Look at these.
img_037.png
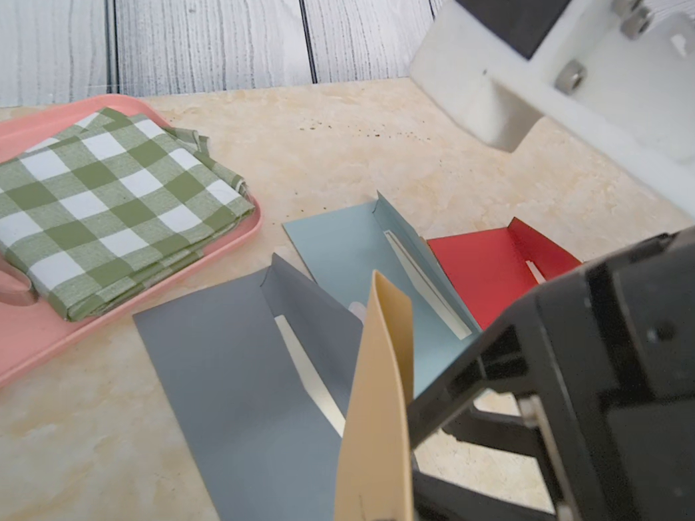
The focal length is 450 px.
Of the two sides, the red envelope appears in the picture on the right.
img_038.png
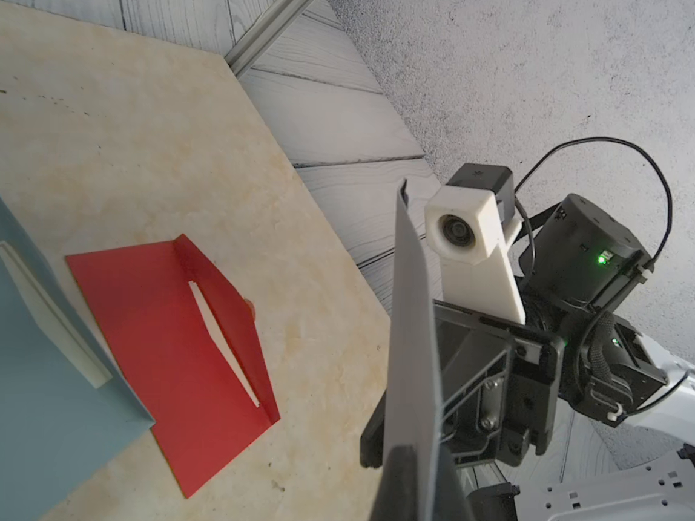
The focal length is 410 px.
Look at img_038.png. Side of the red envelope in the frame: left.
